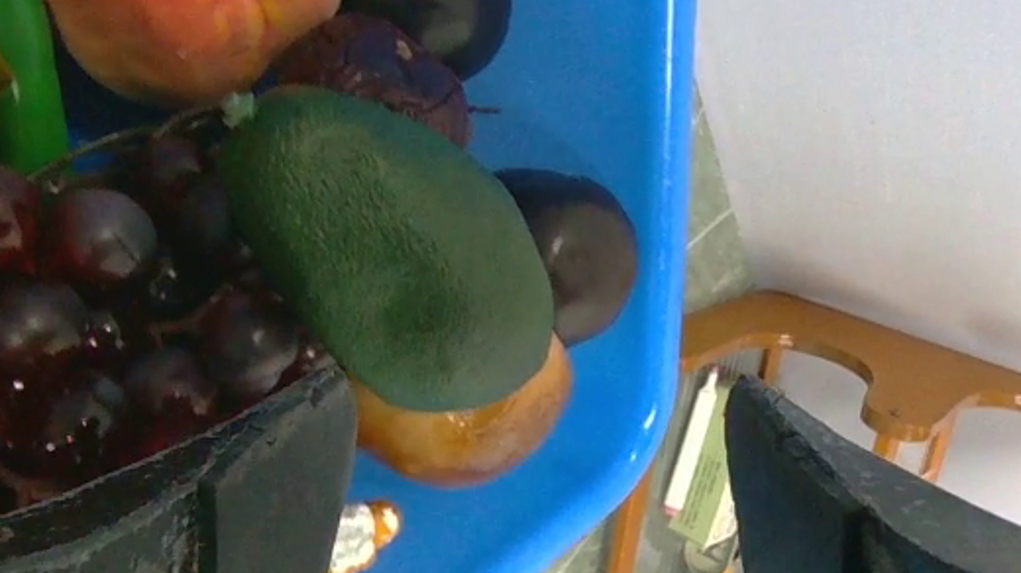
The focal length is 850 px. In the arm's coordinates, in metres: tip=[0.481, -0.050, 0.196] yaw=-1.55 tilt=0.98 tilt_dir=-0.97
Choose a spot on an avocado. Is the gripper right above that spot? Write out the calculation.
Avocado: at (399, 258)
Where the gripper would land: (395, 319)
Gap right in the picture ≈ 0.002 m
Gap up in the picture ≈ 0.012 m
Picture right, in the arm's axes = (cos(yaw), sin(yaw)) = (cos(-1.55), sin(-1.55)) = (0.021, -1.000)
Picture up, in the arm's axes = (-sin(yaw), cos(yaw)) = (1.000, 0.021)
Move = gap right × picture right + gap up × picture up = 0.002 × (0.021, -1.000) + 0.012 × (1.000, 0.021) = (0.012, -0.002) m
Goal = tip + move = (0.481, -0.050) + (0.012, -0.002) = (0.493, -0.052) m
Length of the move = √(0.012² + (-0.002)²) = 0.012 m
Lined up (within 0.02 m)? 0.012 < 0.02, so yes
